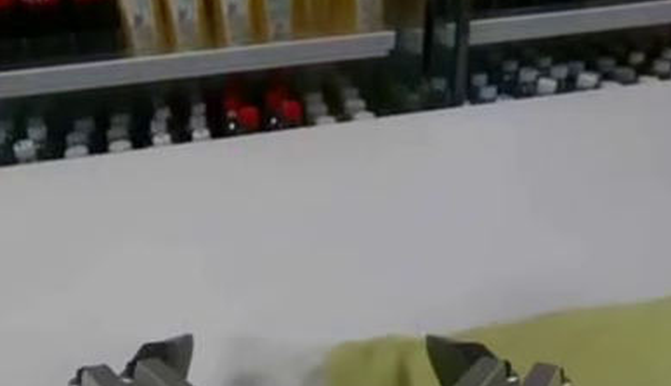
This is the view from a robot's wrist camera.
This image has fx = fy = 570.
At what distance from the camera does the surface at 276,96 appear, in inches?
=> 40.6
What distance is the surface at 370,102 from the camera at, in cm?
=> 109.4
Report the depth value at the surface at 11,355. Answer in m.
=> 0.242
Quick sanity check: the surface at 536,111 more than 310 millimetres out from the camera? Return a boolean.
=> true
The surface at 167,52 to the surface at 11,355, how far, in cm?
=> 71.8
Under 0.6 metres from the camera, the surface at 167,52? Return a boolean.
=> false
